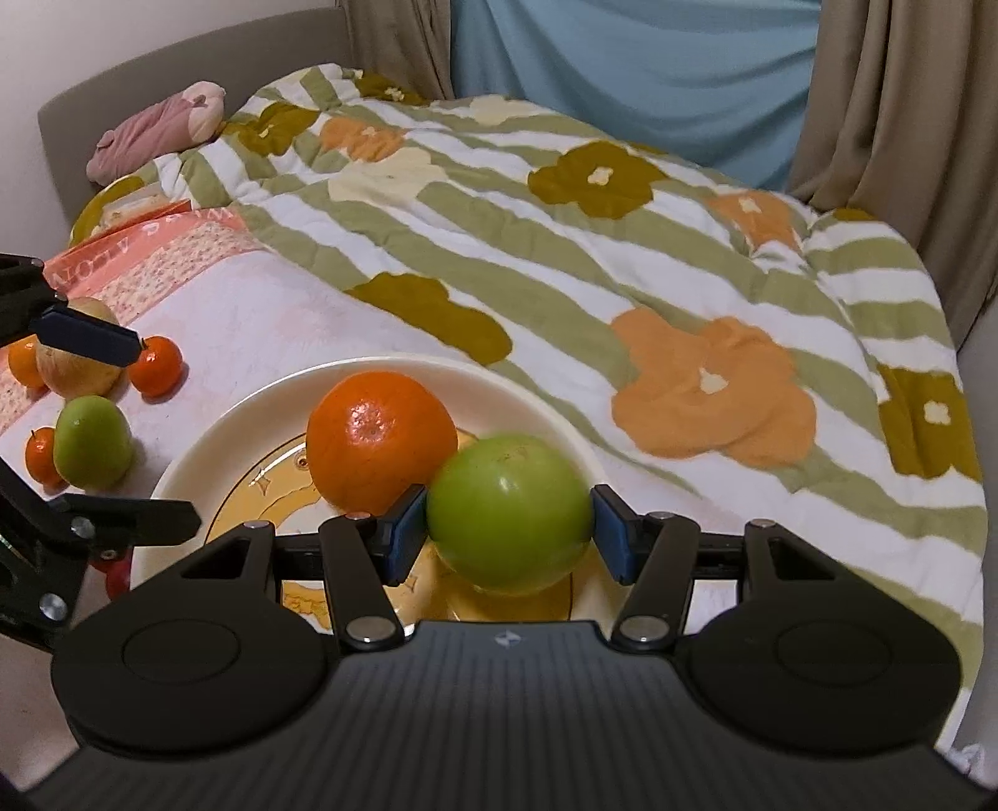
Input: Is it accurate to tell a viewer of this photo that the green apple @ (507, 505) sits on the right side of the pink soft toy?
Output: Yes
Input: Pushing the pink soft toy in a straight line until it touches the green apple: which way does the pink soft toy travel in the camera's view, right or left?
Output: Right
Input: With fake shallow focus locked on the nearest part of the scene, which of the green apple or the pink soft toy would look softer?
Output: The pink soft toy
